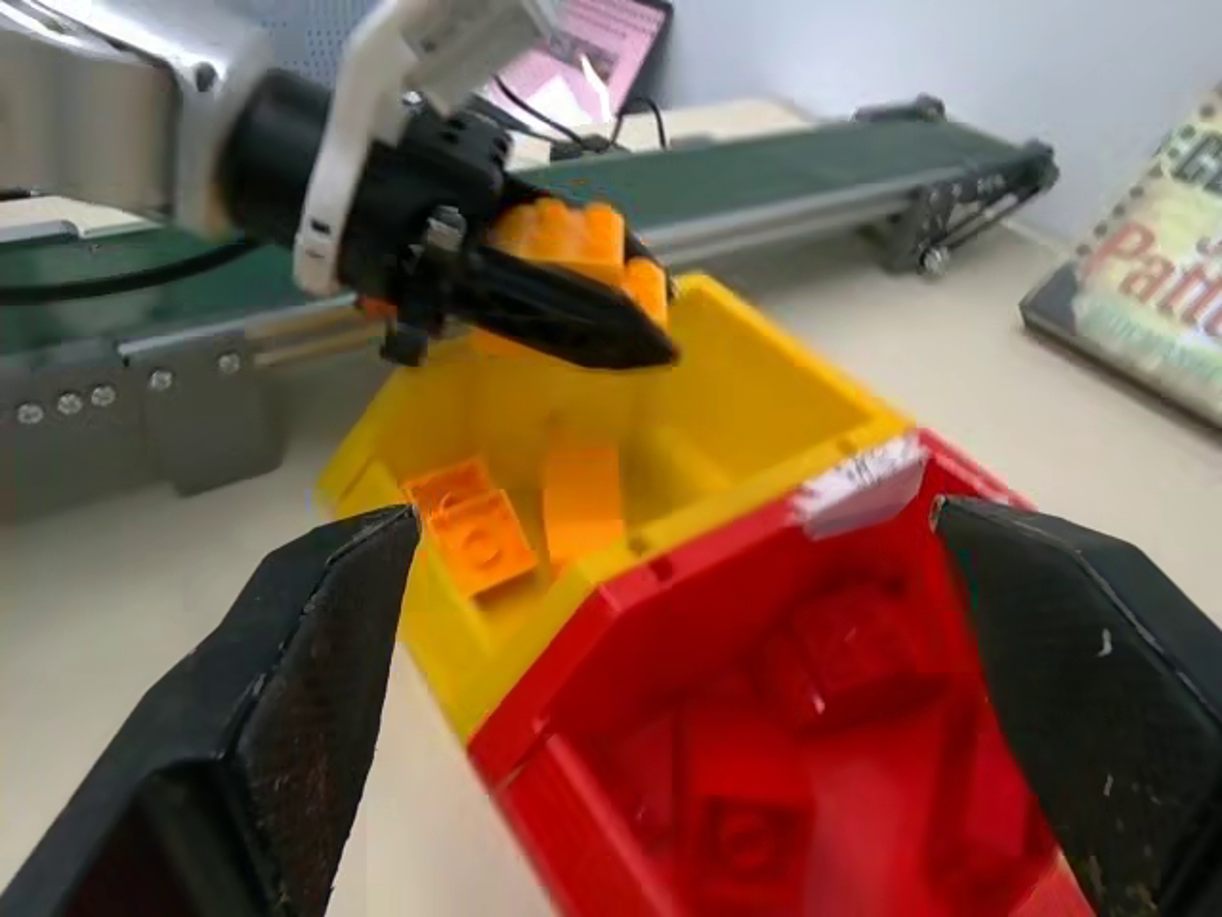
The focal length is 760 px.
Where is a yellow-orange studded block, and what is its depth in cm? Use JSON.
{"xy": [583, 497], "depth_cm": 28.6}
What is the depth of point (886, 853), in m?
0.221
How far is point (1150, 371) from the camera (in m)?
0.418
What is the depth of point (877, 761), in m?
0.243
